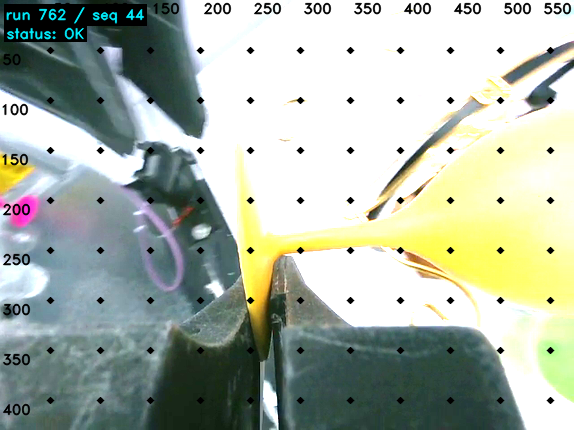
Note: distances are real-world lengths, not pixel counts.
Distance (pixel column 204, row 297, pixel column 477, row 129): 0.484m
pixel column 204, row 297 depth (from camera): 0.593m
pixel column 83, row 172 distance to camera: 0.790m
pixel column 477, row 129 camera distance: 0.250m
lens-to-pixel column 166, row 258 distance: 0.642m
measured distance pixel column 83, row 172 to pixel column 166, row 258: 0.331m
